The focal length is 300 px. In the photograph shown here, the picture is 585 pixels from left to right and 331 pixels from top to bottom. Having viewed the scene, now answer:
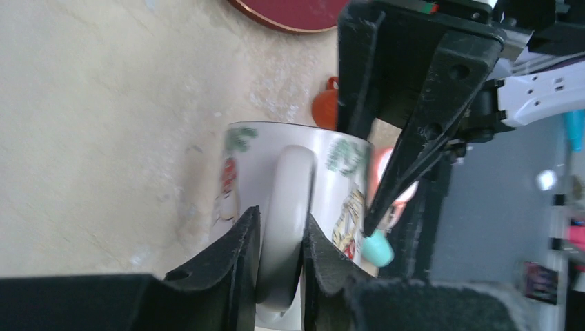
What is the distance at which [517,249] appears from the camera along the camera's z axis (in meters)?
0.656

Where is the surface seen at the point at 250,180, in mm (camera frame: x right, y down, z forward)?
(-25, 7, 157)

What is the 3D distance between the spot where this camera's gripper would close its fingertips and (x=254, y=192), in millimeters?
21

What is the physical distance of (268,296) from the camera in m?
0.109

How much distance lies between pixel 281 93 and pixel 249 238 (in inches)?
13.89

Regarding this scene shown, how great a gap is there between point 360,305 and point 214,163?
0.364 meters

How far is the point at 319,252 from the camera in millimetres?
91

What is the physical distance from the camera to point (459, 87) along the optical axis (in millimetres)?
128

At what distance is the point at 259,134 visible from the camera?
0.150m

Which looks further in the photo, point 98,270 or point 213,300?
point 98,270

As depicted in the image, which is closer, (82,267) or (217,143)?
(82,267)

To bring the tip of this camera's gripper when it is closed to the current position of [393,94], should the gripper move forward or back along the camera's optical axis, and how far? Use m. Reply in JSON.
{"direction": "forward", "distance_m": 0.031}

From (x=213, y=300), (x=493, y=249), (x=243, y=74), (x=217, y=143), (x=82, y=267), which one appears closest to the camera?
(x=213, y=300)

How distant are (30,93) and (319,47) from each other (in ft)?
1.223

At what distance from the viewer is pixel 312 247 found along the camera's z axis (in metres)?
0.097

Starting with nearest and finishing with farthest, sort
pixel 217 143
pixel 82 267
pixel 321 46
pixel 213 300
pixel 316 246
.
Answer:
pixel 213 300
pixel 316 246
pixel 82 267
pixel 217 143
pixel 321 46

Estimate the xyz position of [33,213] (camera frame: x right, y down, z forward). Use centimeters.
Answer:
(-26.4, 4.5, 29.3)

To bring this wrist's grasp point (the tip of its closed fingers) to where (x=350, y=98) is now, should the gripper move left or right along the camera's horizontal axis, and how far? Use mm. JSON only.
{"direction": "right", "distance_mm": 37}

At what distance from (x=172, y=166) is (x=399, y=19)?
30.4 centimetres

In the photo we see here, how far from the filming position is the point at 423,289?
0.106 ft

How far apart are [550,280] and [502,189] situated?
0.250m

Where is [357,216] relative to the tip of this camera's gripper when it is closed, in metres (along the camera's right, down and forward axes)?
(0.043, 0.004, 0.023)

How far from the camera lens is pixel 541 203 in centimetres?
71.9

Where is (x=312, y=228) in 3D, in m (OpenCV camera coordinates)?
(0.006, 0.024, 0.116)

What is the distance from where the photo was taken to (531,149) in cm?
72.3

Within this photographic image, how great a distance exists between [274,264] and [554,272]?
875 mm
